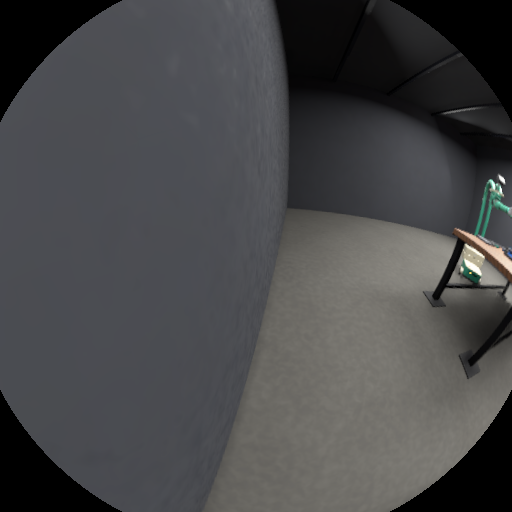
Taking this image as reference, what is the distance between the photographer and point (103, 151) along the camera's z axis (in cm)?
7.0

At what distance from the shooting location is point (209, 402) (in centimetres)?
28.0

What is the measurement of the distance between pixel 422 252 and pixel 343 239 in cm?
155.3

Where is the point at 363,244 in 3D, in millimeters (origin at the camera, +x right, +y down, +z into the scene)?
(1530, -164, 2152)

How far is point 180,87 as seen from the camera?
0.114 metres

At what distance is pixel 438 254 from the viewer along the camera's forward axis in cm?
189.2

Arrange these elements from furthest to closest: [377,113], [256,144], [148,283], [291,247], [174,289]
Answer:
[377,113]
[291,247]
[256,144]
[174,289]
[148,283]

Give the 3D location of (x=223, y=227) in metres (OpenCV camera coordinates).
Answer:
(-0.059, -0.052, 0.311)

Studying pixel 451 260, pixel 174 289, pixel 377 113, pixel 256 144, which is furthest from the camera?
pixel 377 113

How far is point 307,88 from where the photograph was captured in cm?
233.0

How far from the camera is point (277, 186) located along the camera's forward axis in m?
1.227

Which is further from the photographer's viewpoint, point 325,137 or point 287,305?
point 325,137

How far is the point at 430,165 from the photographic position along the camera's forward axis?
2.279 metres

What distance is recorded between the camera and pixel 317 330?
101.1 centimetres

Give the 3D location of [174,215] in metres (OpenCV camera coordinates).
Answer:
(-0.087, -0.043, 0.168)

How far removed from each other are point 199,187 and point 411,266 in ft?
8.277

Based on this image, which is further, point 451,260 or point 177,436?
point 451,260

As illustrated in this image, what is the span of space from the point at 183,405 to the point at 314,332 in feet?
3.233

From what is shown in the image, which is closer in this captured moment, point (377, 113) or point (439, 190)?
point (377, 113)

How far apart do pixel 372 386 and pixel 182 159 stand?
117.3cm

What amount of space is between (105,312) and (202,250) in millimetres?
164

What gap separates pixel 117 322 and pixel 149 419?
0.135 metres

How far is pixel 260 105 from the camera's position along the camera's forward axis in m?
0.453
